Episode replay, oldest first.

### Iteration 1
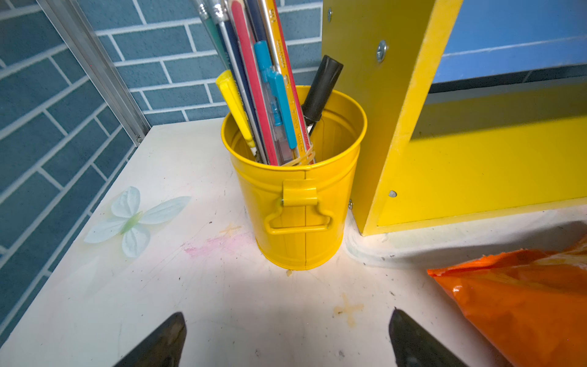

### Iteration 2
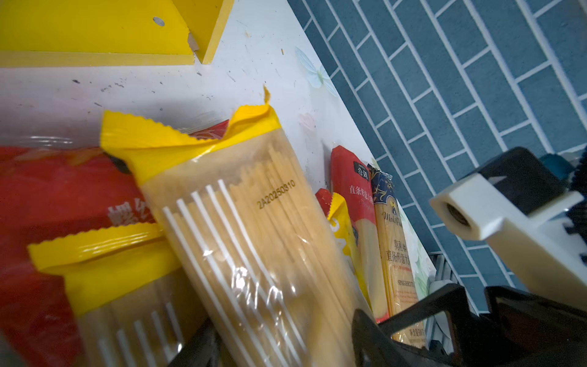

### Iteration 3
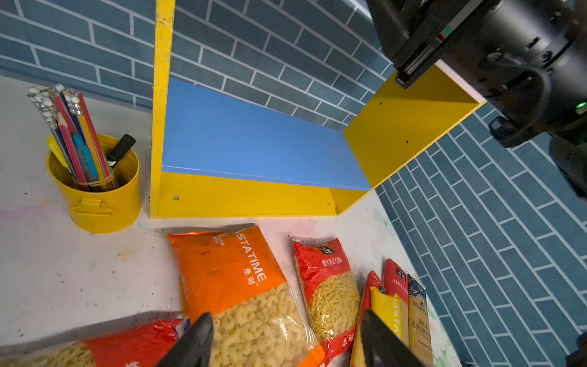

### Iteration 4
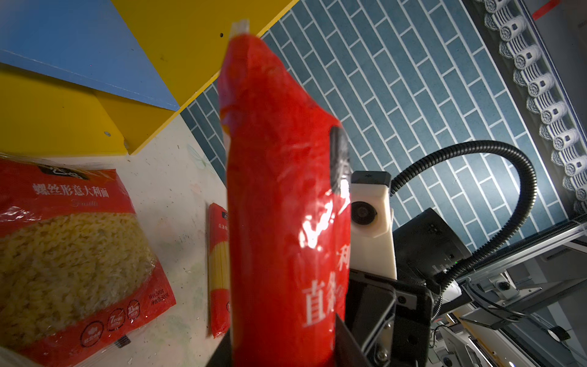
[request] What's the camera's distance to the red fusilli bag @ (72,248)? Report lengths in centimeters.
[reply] 22.1 cm
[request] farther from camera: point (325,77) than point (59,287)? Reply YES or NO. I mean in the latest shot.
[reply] YES
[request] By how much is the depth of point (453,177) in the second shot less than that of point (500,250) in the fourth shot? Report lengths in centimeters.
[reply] 23.4 cm
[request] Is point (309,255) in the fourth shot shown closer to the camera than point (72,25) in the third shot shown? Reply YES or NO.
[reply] YES
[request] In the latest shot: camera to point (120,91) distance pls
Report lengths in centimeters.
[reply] 26.3 cm
